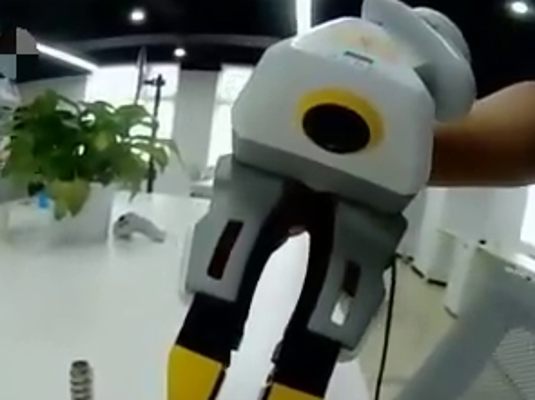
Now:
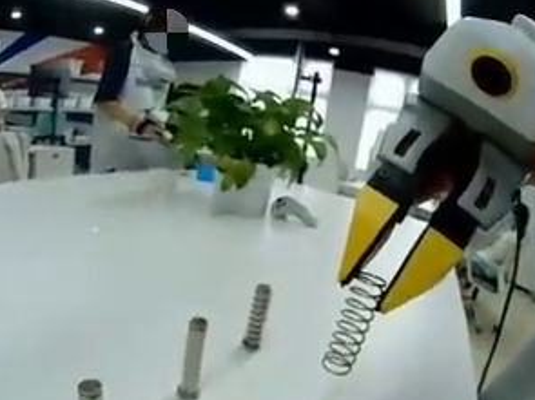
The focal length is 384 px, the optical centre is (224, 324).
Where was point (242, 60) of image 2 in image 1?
[87, 73]
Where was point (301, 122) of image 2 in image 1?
[138, 129]
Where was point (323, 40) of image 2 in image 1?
[170, 42]
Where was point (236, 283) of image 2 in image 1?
[70, 337]
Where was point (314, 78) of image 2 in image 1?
[157, 82]
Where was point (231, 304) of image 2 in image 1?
[63, 371]
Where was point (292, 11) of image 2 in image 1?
[139, 16]
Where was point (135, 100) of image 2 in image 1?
out of view
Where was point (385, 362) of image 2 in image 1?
out of view
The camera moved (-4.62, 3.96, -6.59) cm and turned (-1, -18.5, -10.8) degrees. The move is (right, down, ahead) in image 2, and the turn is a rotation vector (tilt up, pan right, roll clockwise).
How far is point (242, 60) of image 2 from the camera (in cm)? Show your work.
Match in image 1: (87, 73)
Lens distortion: too large to triangulate
Estimated depth ~ 455.8 cm
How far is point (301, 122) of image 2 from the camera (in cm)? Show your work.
Match in image 1: (138, 129)
Lens distortion: too large to triangulate
Estimated depth ~ 80.0 cm
